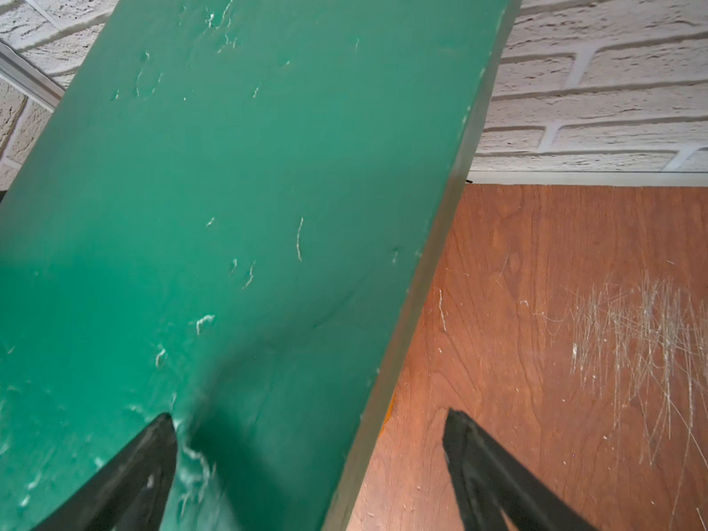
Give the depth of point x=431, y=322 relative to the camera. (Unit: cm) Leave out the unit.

42.2

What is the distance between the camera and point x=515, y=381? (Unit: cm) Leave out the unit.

38.2

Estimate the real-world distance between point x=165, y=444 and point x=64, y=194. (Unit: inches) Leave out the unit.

5.8

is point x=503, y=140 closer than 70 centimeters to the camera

yes

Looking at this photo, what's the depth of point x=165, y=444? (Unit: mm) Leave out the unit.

81

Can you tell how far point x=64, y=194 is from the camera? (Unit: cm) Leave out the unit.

14.3

